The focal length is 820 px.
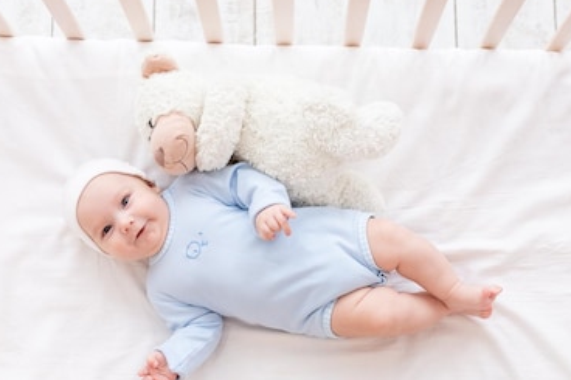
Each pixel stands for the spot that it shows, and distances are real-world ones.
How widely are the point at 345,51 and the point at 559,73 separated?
0.34m

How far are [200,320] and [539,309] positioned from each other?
0.52 metres

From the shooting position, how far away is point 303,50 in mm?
1334

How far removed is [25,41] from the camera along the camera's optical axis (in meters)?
1.34

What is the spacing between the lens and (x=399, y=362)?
1.25m

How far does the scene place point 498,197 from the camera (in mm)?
1305

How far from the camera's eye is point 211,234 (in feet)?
4.00

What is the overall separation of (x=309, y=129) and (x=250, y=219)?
157 mm

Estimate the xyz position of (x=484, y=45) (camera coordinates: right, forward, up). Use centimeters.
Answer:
(32, 132, 23)

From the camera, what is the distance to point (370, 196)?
1262 mm

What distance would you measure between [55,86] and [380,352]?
0.66 meters

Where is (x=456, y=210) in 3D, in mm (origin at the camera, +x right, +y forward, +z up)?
(272, 1300, -32)

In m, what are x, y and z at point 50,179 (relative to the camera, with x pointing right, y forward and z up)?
(-0.37, 1.32, 0.02)

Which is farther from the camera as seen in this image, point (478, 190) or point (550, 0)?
point (550, 0)

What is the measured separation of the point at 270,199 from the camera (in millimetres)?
1169

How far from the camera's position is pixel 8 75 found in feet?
4.38

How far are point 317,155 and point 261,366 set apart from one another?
34 cm

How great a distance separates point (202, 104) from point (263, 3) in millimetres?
489

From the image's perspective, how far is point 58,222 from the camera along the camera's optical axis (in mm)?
1308

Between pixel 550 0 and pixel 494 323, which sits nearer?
pixel 494 323

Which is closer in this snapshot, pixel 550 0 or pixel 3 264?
pixel 3 264
